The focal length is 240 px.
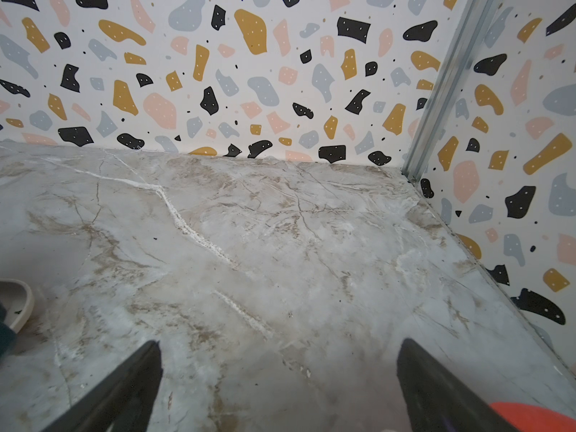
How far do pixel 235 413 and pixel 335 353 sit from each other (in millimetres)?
86

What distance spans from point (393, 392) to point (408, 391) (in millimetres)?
121

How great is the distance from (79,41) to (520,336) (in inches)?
26.35

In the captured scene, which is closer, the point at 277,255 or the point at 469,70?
the point at 277,255

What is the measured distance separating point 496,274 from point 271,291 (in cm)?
32.3

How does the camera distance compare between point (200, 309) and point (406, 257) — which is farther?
point (406, 257)

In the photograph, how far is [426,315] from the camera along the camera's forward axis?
0.238 metres

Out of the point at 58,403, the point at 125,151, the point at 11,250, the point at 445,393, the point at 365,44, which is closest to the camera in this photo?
the point at 445,393

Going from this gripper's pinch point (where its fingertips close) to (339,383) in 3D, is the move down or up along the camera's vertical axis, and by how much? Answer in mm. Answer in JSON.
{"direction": "down", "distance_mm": 68}

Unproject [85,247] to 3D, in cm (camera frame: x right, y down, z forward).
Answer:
(-21.9, 3.2, 25.5)

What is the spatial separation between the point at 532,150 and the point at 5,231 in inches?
24.69

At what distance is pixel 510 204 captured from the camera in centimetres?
33.3

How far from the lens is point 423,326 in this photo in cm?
22.9

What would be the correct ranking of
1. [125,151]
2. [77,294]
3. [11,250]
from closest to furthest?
[77,294] → [11,250] → [125,151]

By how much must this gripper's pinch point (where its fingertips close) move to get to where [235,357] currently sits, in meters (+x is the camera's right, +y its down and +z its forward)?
(-0.037, 0.054, 0.095)

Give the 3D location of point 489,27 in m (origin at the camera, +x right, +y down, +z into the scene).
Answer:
(0.300, -0.264, 0.370)

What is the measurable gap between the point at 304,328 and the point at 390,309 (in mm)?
89

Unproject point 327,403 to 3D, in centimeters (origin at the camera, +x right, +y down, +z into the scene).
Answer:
(2.8, 12.5, 17.5)

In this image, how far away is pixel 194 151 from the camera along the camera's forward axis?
0.484 meters

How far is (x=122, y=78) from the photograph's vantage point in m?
0.404

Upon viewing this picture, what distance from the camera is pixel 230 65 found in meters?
0.403

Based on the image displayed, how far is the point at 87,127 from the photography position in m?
0.444

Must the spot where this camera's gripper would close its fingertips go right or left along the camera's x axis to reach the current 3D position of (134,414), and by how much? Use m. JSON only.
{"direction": "left", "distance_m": 0.046}

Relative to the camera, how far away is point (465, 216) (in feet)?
1.317

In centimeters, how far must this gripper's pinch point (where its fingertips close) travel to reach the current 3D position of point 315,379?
11.4

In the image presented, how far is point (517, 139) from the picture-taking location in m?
0.328
